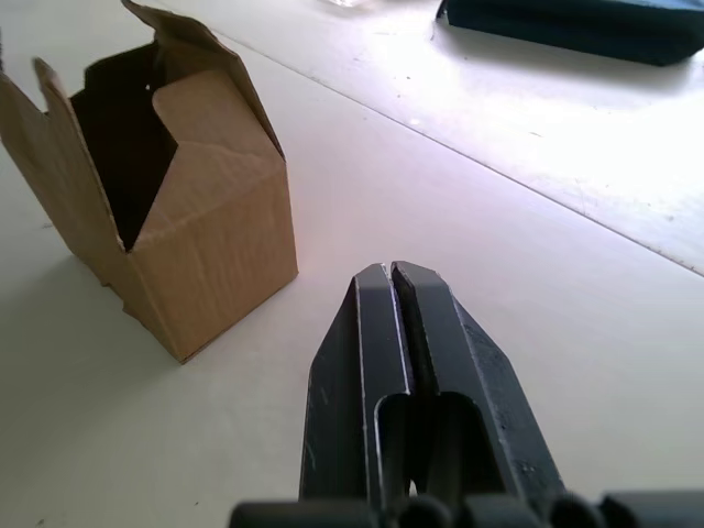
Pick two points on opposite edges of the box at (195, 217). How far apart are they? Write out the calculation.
Actual span ~ 11.6 cm
Edge pixels: (96, 61), (253, 309)
Span in pixels = sqrt((253 - 96)**2 + (309 - 61)**2) = 294 px
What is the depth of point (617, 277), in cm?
19.3
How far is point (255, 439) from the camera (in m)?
0.145
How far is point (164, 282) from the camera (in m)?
0.144
